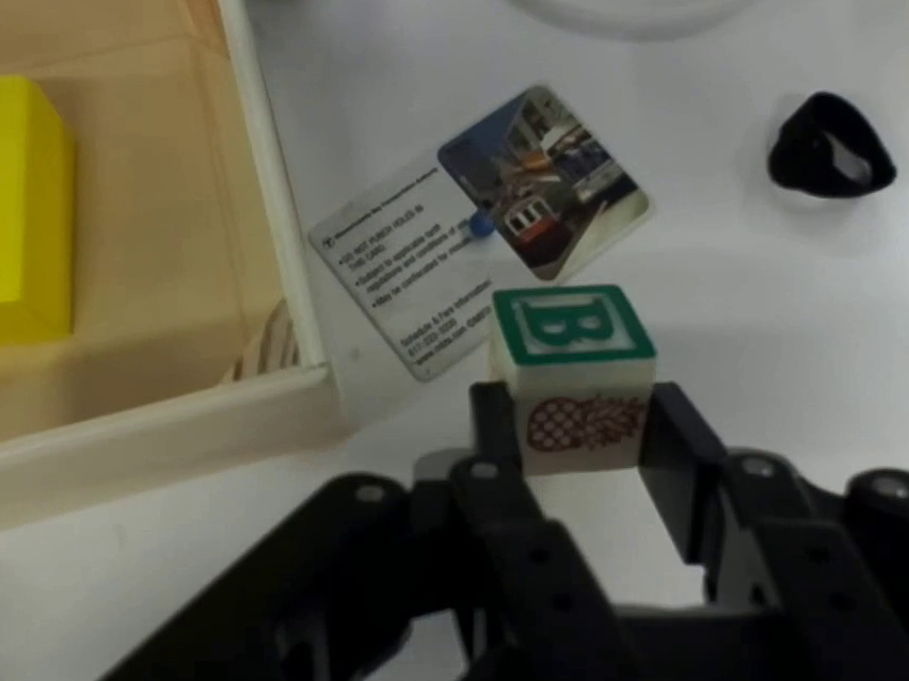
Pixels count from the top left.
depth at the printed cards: 22.6 cm
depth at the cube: 15.6 cm
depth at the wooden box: 14.9 cm
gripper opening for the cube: 3.1 cm
